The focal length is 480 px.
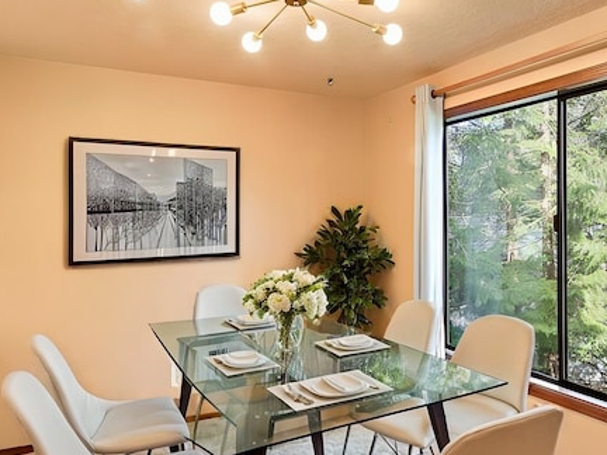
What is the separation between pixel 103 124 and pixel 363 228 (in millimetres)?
2131

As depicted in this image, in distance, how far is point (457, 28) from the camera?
103 inches

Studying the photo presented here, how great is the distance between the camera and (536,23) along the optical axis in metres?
2.55

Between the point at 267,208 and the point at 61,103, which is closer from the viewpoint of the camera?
the point at 61,103

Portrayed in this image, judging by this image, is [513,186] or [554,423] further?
[513,186]

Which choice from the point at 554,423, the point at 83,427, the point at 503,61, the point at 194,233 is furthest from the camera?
the point at 194,233

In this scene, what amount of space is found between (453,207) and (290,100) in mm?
1576

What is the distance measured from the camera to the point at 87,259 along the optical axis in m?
3.27

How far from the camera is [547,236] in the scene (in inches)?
111

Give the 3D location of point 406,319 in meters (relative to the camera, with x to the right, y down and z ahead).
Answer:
(0.64, 0.57, 2.96)

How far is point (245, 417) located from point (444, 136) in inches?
99.9

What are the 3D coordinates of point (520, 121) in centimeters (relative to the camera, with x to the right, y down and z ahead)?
(137, -67, 301)

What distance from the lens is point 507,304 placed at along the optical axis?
10.1 ft

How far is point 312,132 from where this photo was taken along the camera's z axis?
406 centimetres

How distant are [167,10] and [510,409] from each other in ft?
8.55

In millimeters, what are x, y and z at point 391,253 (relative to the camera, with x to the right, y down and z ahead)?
(713, 209, 3893)

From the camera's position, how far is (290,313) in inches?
90.7

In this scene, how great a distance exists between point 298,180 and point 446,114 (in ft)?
4.23

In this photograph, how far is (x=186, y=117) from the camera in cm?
357

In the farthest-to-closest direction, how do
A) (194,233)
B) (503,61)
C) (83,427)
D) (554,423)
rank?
(194,233)
(503,61)
(83,427)
(554,423)

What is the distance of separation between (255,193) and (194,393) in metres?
1.58

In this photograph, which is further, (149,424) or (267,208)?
(267,208)

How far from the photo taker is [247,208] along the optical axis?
3.80 m
